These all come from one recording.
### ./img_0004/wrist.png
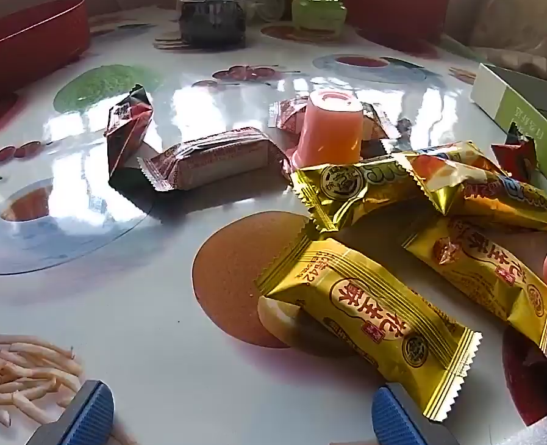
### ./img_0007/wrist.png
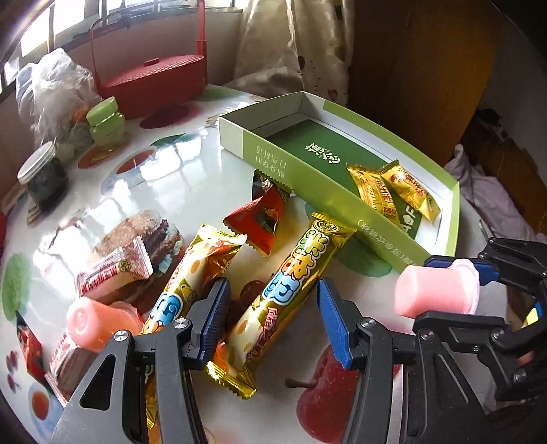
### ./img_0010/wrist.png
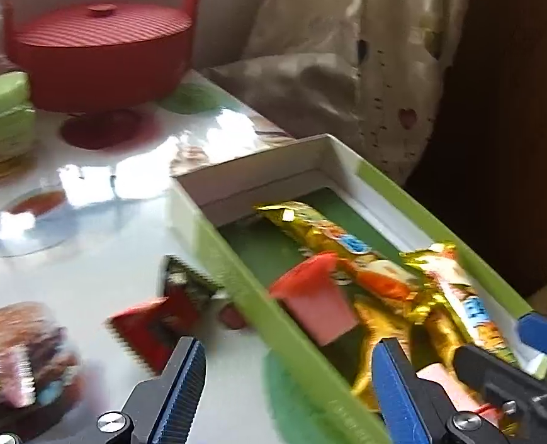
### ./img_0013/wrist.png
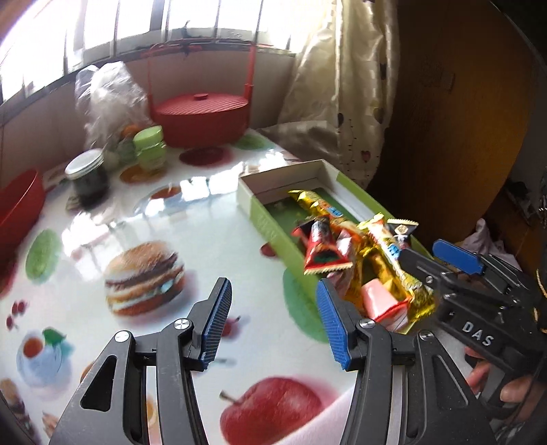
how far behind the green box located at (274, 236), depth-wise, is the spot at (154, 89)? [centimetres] 16.7
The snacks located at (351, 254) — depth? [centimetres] 18.2
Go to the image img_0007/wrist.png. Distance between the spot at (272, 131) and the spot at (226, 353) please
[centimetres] 23.1
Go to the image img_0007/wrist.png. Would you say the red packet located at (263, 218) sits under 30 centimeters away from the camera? yes
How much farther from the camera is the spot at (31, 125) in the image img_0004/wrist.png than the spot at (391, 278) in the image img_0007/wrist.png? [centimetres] 8.6
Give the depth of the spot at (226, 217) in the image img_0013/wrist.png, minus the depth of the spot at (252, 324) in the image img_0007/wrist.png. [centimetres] 15.3
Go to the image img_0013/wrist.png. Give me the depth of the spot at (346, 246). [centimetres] 18.4
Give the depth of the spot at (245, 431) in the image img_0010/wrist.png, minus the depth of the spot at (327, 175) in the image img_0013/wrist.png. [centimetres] -14.2
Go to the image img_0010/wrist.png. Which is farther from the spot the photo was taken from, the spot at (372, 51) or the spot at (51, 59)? spot at (372, 51)
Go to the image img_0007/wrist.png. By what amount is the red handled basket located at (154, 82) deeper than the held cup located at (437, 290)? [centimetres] 15.6
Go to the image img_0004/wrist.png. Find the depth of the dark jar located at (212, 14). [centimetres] 31.8
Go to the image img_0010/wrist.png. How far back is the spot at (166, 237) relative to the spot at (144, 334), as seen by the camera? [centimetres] 7.0
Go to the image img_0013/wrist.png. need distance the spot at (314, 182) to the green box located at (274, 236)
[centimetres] 14.9
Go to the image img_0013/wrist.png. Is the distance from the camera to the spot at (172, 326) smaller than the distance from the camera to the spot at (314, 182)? yes
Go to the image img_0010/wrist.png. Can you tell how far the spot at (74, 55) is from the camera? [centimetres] 30.9
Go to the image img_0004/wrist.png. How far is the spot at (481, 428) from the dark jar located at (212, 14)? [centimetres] 37.0
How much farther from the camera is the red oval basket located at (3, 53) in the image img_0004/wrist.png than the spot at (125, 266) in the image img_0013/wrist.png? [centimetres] 6.6
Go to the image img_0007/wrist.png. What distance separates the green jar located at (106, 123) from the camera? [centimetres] 18.8
